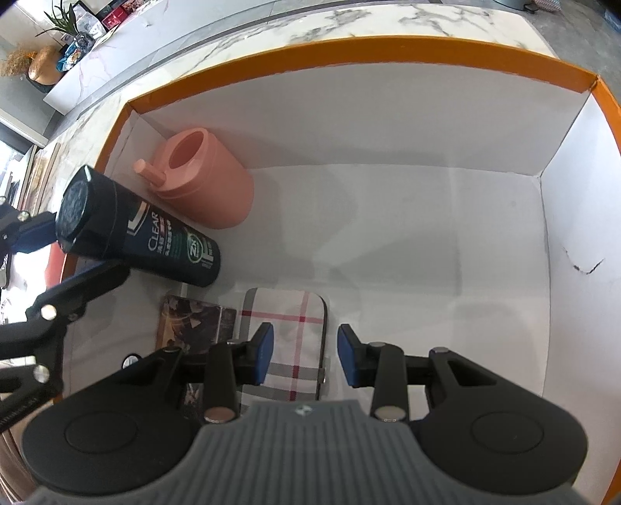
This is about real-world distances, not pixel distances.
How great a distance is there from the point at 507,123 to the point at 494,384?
0.150 meters

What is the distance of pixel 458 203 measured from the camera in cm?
18.3

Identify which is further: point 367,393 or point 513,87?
point 367,393

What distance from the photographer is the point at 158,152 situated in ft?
0.606

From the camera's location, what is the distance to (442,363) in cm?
7.8

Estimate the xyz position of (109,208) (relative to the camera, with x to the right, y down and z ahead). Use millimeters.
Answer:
(-95, -26, 117)

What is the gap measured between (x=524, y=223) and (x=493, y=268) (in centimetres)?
4.5

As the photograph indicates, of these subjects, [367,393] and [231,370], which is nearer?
[231,370]

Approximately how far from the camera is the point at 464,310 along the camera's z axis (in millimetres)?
167

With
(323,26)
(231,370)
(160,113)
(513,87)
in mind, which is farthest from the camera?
(323,26)

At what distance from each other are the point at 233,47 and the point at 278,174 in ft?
0.863

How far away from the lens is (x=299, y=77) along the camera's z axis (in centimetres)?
13.3

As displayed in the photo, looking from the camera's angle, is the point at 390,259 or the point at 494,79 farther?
the point at 390,259

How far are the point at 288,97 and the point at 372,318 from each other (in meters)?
0.146

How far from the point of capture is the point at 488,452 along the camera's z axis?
0.132ft

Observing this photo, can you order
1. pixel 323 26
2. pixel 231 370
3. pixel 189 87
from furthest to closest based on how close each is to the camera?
pixel 323 26 > pixel 189 87 > pixel 231 370

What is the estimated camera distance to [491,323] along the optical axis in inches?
6.25

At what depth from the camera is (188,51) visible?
113.1cm

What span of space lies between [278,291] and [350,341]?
8.8 cm

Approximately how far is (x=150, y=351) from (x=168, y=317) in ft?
0.105

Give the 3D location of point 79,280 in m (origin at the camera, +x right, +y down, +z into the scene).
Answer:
(-0.101, 0.009, 0.101)

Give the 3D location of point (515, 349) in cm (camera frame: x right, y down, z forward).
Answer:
(13.8, 5.7, 14.9)

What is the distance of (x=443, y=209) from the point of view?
0.607 feet
